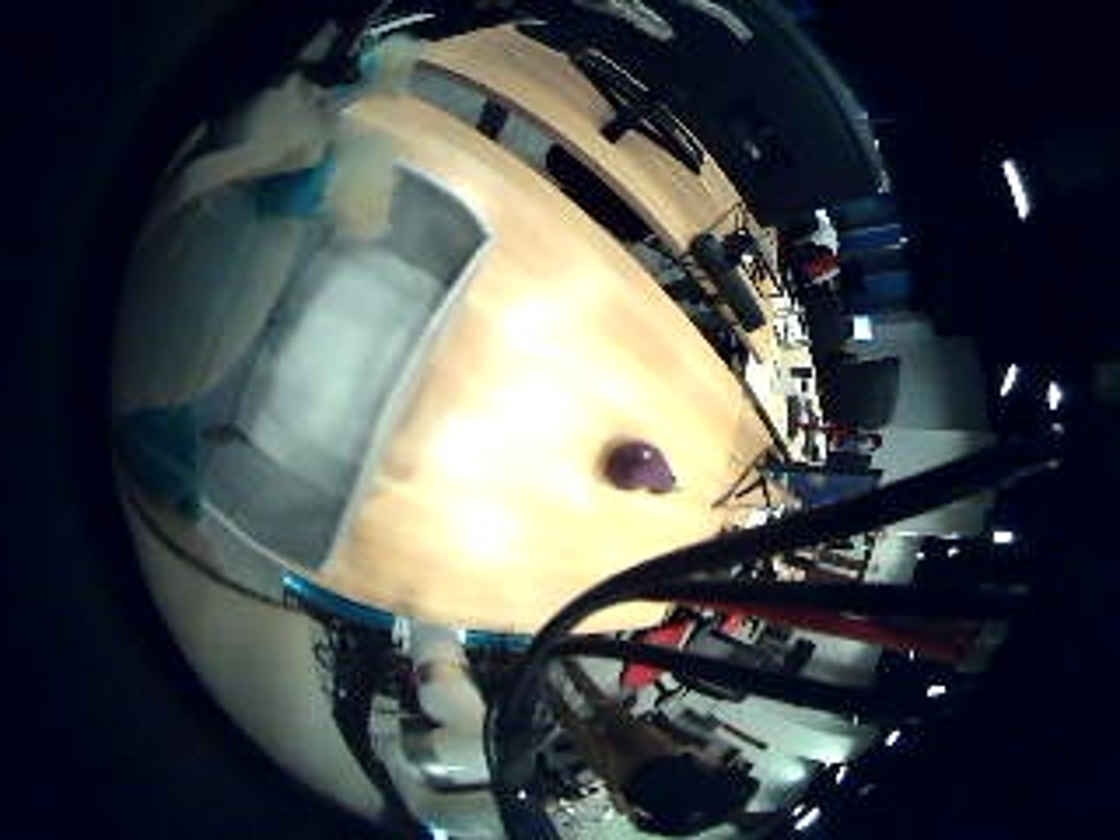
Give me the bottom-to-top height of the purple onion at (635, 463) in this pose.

~7.7 cm

